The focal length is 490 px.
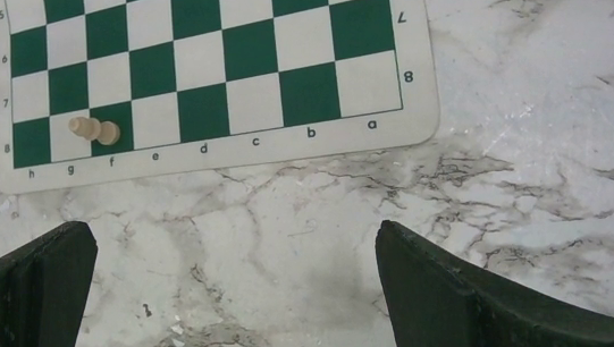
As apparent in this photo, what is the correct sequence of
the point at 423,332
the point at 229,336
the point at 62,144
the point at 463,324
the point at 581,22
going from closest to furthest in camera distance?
the point at 463,324 < the point at 423,332 < the point at 581,22 < the point at 229,336 < the point at 62,144

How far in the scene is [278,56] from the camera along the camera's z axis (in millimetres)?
321

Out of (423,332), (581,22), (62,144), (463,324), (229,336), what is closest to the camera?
(463,324)

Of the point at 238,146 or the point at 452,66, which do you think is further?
the point at 238,146

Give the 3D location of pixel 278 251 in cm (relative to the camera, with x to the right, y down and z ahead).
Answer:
(-1.9, 4.9, 31.5)

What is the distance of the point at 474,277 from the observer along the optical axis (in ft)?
0.334

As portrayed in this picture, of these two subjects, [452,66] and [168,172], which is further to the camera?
[168,172]

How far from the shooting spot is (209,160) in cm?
32.8

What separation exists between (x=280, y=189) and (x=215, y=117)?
2.66 inches

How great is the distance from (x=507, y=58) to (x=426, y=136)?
0.062 meters

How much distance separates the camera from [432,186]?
0.973ft

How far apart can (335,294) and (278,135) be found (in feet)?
0.345

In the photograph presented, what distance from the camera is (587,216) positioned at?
27.9 cm

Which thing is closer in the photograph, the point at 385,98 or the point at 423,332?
the point at 423,332

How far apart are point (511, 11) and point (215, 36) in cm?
18.3

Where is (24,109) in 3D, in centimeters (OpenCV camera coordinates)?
(-22.3, -5.1, 36.6)

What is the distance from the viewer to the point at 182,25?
33.9 centimetres

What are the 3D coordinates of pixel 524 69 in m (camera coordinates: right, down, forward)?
(0.121, -0.058, 0.290)

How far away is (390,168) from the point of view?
302mm

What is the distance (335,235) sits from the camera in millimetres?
307

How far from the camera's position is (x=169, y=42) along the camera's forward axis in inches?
13.39

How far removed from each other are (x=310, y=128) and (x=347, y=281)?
0.097m

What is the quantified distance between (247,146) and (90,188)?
0.417ft
